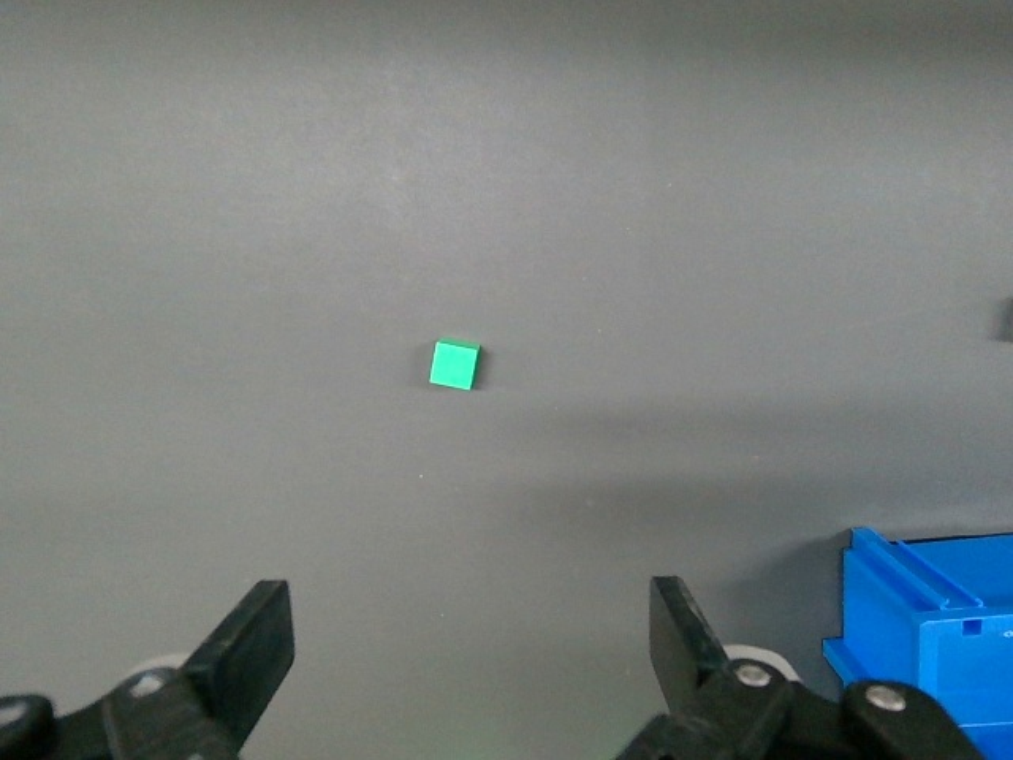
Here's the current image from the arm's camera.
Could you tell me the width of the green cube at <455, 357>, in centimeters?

3.7 centimeters

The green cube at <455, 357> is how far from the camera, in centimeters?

52.7 centimeters

